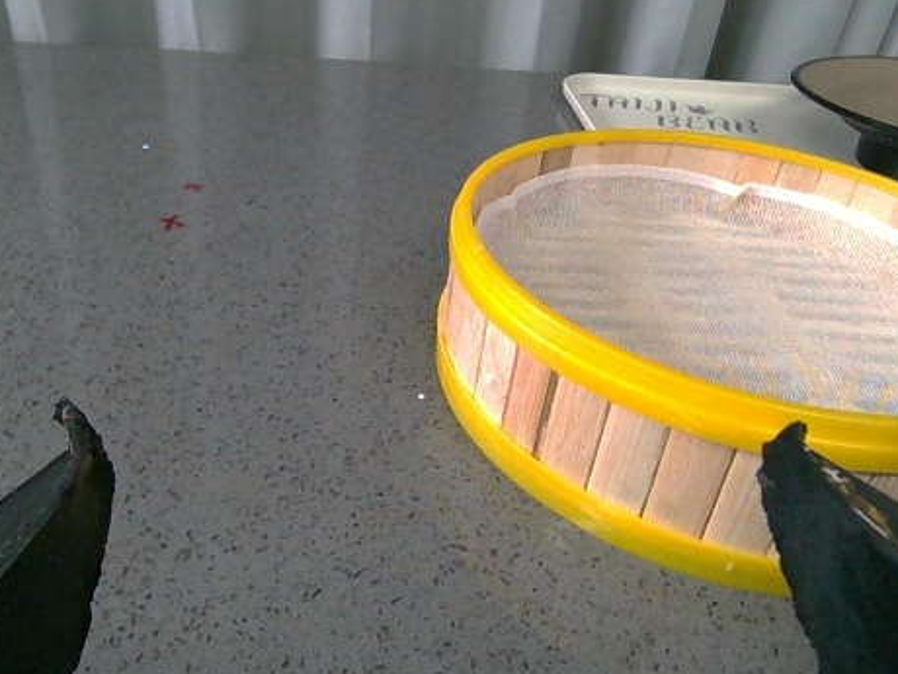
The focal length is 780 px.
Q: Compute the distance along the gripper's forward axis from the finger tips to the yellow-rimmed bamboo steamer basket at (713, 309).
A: 19.6 centimeters
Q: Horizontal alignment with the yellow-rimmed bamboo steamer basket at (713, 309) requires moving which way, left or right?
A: right
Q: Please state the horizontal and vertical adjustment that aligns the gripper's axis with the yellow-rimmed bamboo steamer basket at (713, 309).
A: 13.6 centimeters right; 9.3 centimeters down
